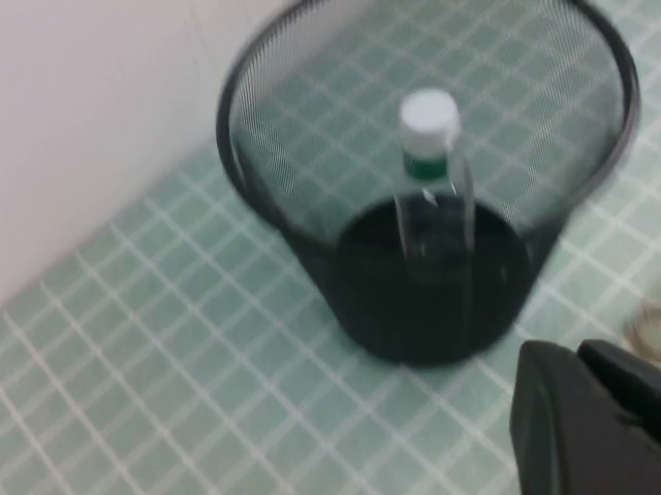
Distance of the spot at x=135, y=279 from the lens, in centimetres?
about 66.4 cm
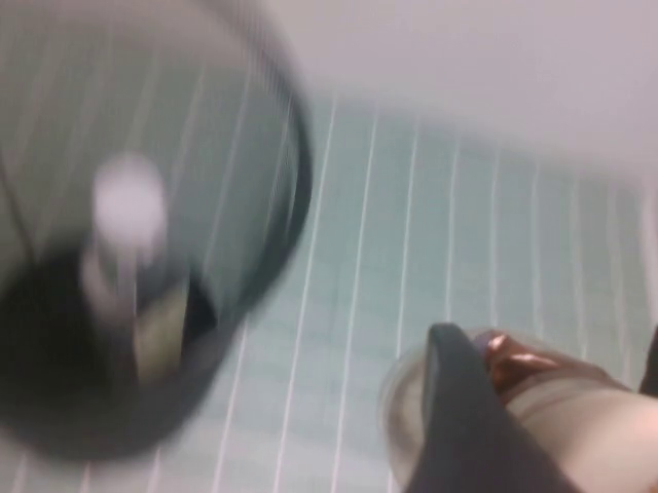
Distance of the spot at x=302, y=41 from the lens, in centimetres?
about 61.8 cm
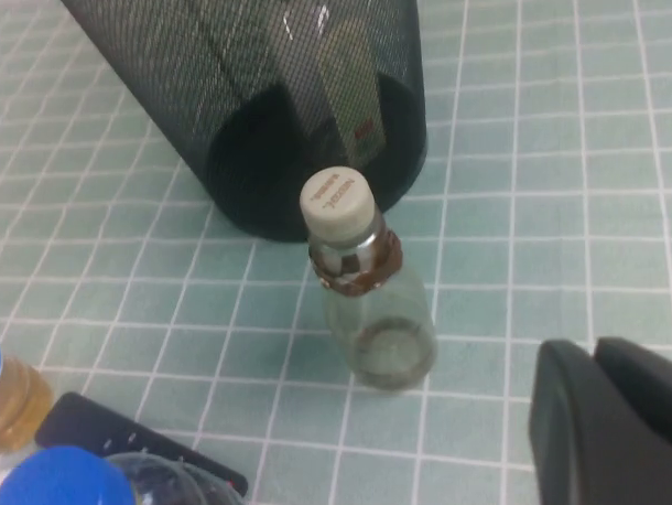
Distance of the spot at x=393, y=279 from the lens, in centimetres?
about 33.5 cm
